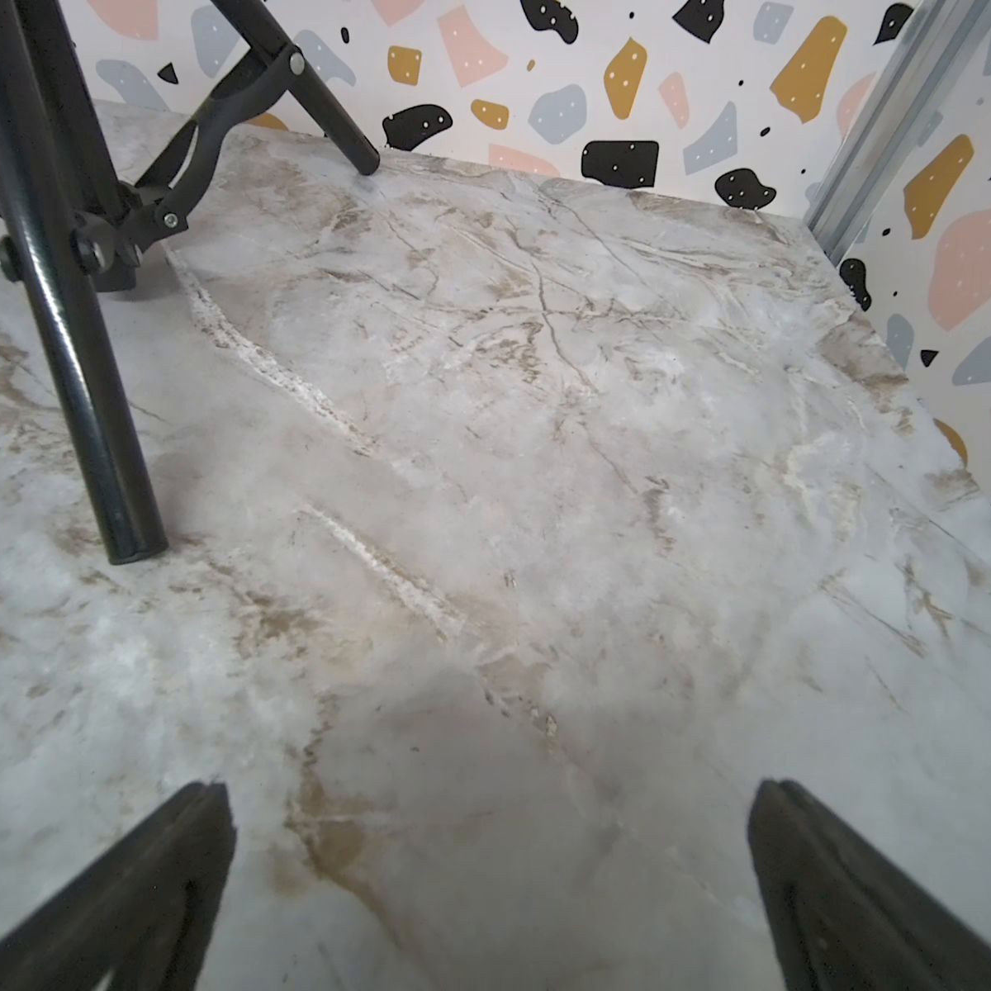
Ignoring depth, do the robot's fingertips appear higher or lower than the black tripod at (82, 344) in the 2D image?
lower
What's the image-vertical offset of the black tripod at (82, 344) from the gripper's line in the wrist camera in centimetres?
up by 5.3 cm
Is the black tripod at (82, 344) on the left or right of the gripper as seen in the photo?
left
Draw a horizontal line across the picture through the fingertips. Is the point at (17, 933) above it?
no
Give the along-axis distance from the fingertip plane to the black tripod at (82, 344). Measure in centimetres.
approx. 9.3 cm
